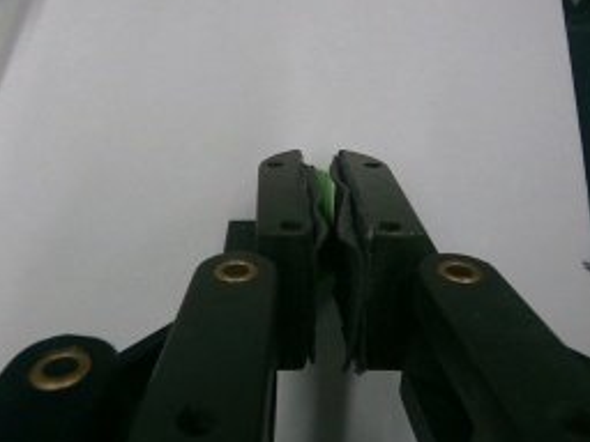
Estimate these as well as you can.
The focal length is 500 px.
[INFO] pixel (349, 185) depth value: 9.6 centimetres
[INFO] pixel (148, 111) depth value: 12.1 centimetres
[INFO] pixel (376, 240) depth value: 7.9 centimetres
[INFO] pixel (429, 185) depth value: 11.7 centimetres
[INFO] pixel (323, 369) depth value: 9.9 centimetres
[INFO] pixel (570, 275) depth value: 11.0 centimetres
